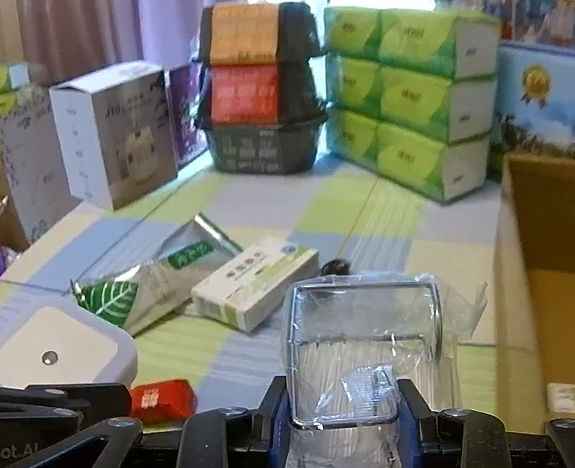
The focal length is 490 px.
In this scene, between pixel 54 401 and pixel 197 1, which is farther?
pixel 197 1

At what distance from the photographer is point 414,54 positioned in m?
0.61

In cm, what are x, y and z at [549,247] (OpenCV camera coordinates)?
(27.6, 1.1, 48.3)

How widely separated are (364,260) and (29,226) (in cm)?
109.6

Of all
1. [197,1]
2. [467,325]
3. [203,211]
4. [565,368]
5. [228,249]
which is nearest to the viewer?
[565,368]

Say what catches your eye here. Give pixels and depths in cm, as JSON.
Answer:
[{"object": "small red packet", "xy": [162, 400], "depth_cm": 36.3}]

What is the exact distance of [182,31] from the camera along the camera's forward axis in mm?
1671

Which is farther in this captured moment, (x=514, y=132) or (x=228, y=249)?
(x=514, y=132)

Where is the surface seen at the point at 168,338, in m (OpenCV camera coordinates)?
(-0.115, 0.098, 0.469)

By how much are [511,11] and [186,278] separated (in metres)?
0.55

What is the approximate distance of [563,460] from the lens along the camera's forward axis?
0.07 m

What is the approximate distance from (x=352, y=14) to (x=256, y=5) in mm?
139

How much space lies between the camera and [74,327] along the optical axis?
0.22m

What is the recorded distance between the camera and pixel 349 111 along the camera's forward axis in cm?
76.2

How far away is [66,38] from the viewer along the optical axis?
1.81 metres

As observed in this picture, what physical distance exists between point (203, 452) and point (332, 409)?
0.06 metres

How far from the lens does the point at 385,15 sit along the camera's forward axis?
0.63 metres

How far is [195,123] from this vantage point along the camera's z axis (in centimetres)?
77.9
